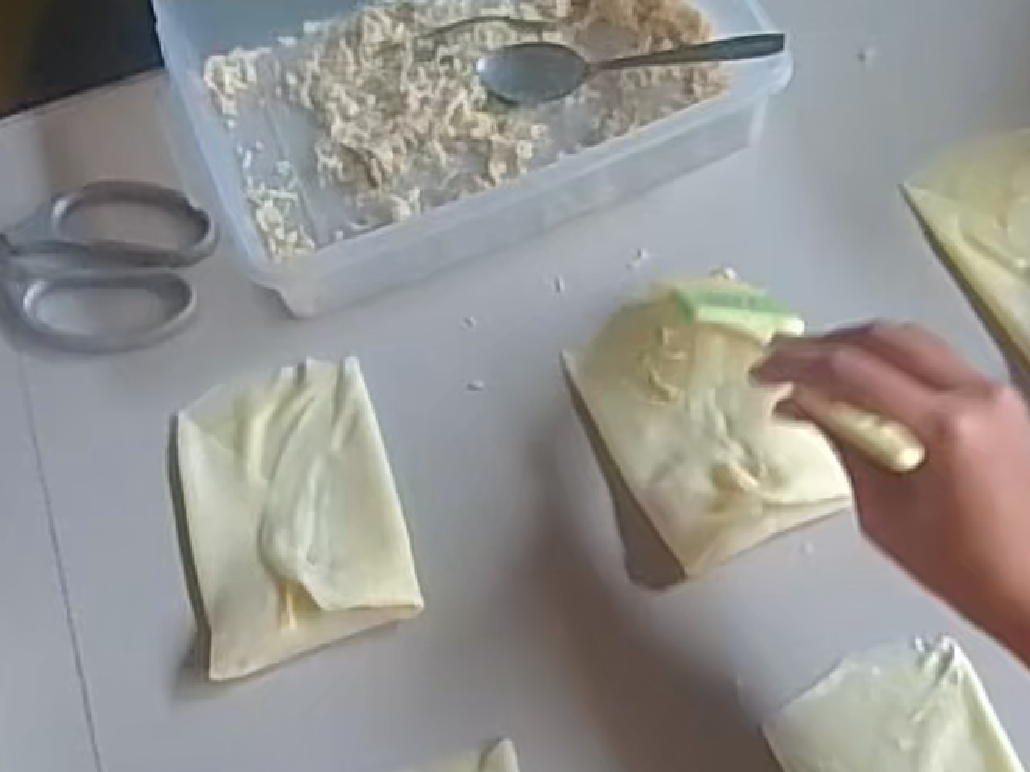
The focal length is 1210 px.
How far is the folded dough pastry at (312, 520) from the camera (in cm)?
53.6
